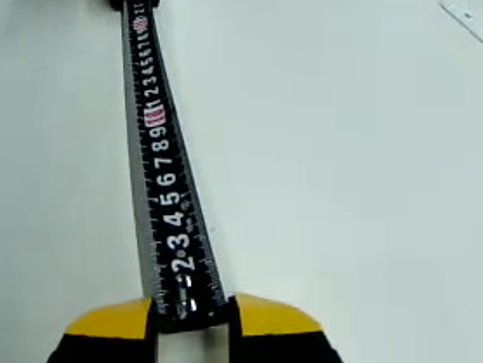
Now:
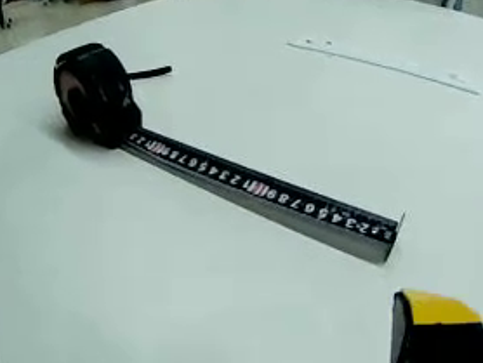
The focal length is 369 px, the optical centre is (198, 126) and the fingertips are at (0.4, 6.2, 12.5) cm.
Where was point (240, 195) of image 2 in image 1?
[134, 109]
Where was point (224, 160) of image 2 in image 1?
[163, 69]
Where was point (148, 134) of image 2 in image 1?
[148, 9]
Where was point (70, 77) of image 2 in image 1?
out of view
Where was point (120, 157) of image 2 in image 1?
[112, 19]
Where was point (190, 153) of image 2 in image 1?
[151, 44]
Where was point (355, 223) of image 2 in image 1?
[175, 225]
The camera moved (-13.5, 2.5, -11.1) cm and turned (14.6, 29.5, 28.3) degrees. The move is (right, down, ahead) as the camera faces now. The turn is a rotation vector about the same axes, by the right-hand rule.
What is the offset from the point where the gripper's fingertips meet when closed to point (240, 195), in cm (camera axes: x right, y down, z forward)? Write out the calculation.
Match in image 1: (134, 109)
Lens distortion: small
With the camera's turn undone = (134, 109) rotated by (-14.6, -29.5, -28.3) degrees = (-76, 311)
Parallax in x = -76 - 240 = -316 px
Pixels from centre = -76 - 198 = -274 px
Depth = (focal length * move right - pixels from centre * move ahead) / parallax = (369 * (-13.5) - (-274) * (-11.1)) / (-316) = (-4981.5 - 3041.4) / (-316) = -8022.9 / (-316) = 25.4 cm
Right of the camera = (x - centre x) * depth / focal length = (240 - 198) * 25.4 / 369 = 2.9 cm
Down from the camera = (y - centre y) * depth / focal length = (195 - 126) * 25.4 / 369 = 4.7 cm
From the fingertips = (right, down, depth) - fingertips = (2.9, 4.7, 25.4) - (0.4, 6.2, 12.5) = (2.5, -1.5, 12.9) cm
If I closed now, would that point be between the fingertips? no
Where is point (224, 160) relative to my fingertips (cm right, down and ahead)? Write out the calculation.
Match in image 1: (163, 69)
Lens distortion: small
With the camera's turn undone = (163, 69) rotated by (-14.6, -29.5, -28.3) degrees = (-56, 243)
Parallax in x = -56 - 224 = -280 px
Pixels from centre = -56 - 198 = -254 px
Depth = (focal length * move right - pixels from centre * move ahead) / parallax = (369 * (-13.5) - (-254) * (-11.1)) / (-280) = (-4981.5 - 2819.4) / (-280) = -7800.9 / (-280) = 27.9 cm
Right of the camera = (x - centre x) * depth / focal length = (224 - 198) * 27.9 / 369 = 2.0 cm
Down from the camera = (y - centre y) * depth / focal length = (160 - 126) * 27.9 / 369 = 2.6 cm
From the fingertips = (right, down, depth) - fingertips = (2.0, 2.6, 27.9) - (0.4, 6.2, 12.5) = (1.6, -3.6, 15.4) cm
If I closed now, would that point be between the fingertips? no
